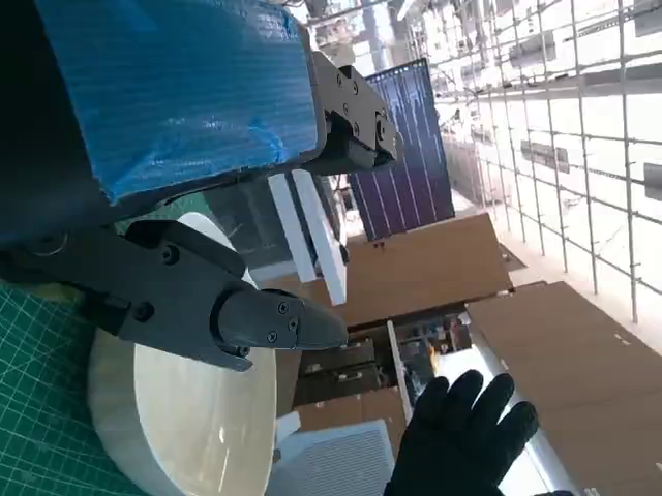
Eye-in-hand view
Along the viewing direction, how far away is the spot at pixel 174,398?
0.34 m from the camera.
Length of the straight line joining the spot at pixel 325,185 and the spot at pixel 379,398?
Just about 1.59 m.
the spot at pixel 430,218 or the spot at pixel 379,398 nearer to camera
Should be the spot at pixel 430,218.
